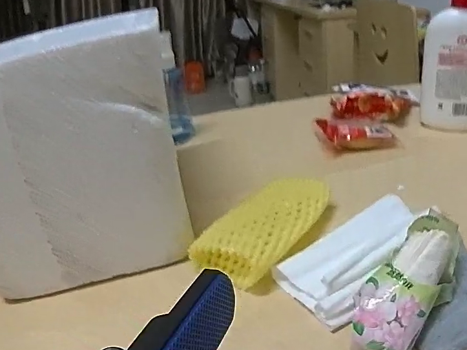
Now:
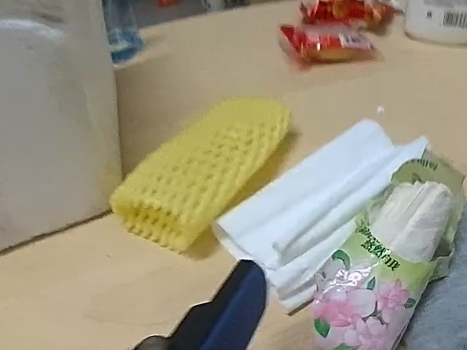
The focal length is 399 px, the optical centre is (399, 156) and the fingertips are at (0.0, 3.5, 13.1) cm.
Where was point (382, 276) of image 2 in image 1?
[401, 293]
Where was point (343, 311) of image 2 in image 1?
[373, 316]
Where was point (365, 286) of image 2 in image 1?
[389, 299]
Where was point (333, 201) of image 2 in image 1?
[365, 251]
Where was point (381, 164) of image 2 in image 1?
[401, 226]
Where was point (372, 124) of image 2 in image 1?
[394, 198]
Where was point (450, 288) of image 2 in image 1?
[453, 310]
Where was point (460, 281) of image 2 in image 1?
[460, 305]
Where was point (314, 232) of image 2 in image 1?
[351, 272]
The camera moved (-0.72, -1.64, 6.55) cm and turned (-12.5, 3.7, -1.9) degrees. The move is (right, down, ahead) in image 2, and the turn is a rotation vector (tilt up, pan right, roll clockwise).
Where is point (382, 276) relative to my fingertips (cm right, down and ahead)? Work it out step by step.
Match in image 1: (401, 293)
Lens distortion: small
With the camera's turn undone = (401, 293) rotated by (12.5, -3.7, 1.9) degrees = (373, 201)
Disparity in y = 201 − 276 = -75 px
Pixels from centre = 201 − 156 = 45 px
Depth = (focal length × move down − pixels from centre × move ahead) / disparity = (399 × (-1.64) − 45 × 6.55) / (-75) = (-654.36 − 294.75) / (-75) = -949.11 / (-75) = 12.7 cm
Right of the camera ≈ -0.6 cm
Down from the camera ≈ 4.0 cm
Offset = (right, down, depth) − fingertips = (-0.6, 4.0, 12.7) − (0.0, 3.5, 13.1) = (-0.6, 0.5, -0.4) cm
Would closing now pinch that exact spot? yes
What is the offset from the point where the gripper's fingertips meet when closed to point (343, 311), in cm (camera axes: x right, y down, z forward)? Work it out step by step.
Match in image 1: (373, 316)
Lens distortion: significant, but it mostly cancels in the depth
With the camera's turn undone = (373, 316) rotated by (12.5, -3.7, 1.9) degrees = (346, 221)
Disparity in y = 221 − 311 = -90 px
Pixels from centre = 221 − 156 = 65 px
Depth = (focal length × move down − pixels from centre × move ahead) / disparity = (399 × (-1.64) − 65 × 6.55) / (-90) = (-654.36 − 425.75) / (-90) = -1080.11 / (-90) = 12.0 cm
Right of the camera ≈ -1.8 cm
Down from the camera ≈ 5.0 cm
Offset = (right, down, depth) − fingertips = (-1.8, 5.0, 12.0) − (0.0, 3.5, 13.1) = (-1.8, 1.5, -1.1) cm
Would closing now pinch that exact spot? maybe
